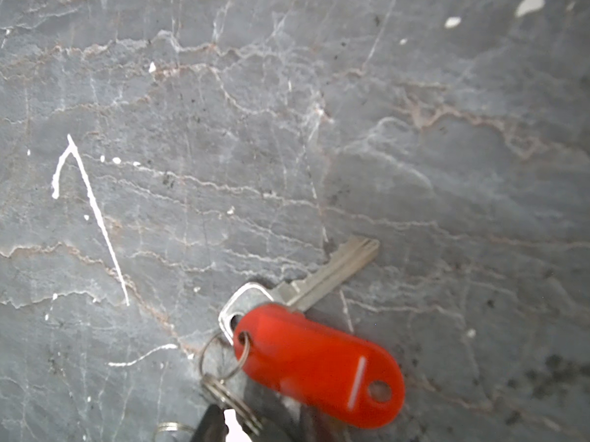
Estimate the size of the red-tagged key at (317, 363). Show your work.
Physical span ≈ 4.9 cm
Opposite edges: (235, 326), (403, 402)
Span in the image = √((403 - 235)² + (402 - 326)²) = 184 px
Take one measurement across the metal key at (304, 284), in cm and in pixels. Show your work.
Physical span ≈ 5.4 cm
Opposite edges: (218, 322), (377, 252)
Span in the image = √((377 - 218)² + (322 - 252)²) = 174 px
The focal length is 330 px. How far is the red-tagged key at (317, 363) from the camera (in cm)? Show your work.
Depth = focal length · physical span / span in the image = 330 · 4.9 / 184 = 8.8 cm
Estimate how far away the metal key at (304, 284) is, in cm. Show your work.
Depth = focal length · physical span / span in the image = 330 · 5.4 / 174 = 10.2 cm
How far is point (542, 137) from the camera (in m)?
0.08
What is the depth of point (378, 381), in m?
0.09
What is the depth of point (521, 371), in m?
0.08
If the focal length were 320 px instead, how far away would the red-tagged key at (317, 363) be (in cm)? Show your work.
Depth = focal length · physical span / span in the image = 320 · 4.9 / 184 = 8.5 cm
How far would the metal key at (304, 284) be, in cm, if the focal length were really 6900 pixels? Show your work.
Depth = focal length · physical span / span in the image = 6900 · 5.4 / 174 = 214.1 cm
